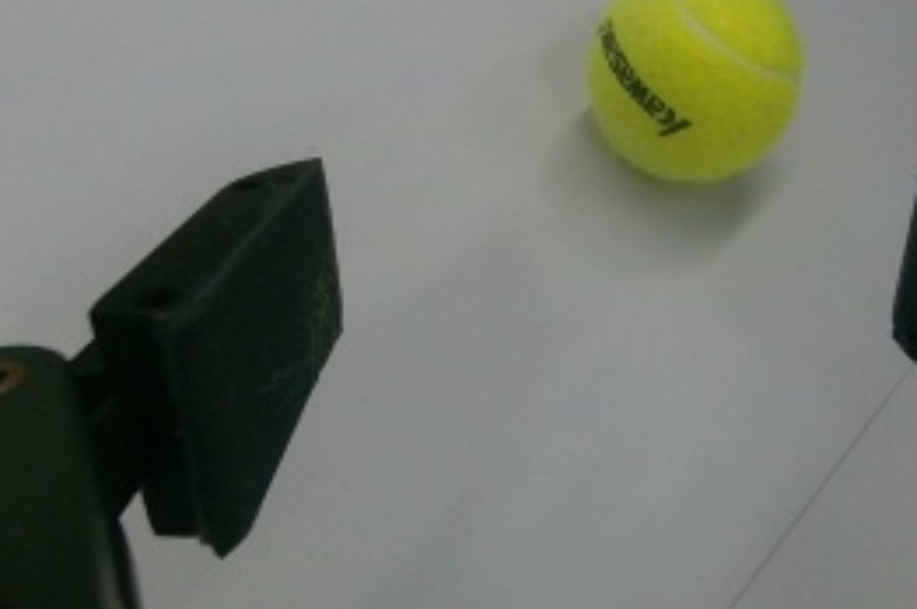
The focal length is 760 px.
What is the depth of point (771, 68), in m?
0.216
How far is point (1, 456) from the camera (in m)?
0.061
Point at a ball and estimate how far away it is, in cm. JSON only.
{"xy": [694, 71], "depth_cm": 21.1}
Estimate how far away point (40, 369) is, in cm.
7.1
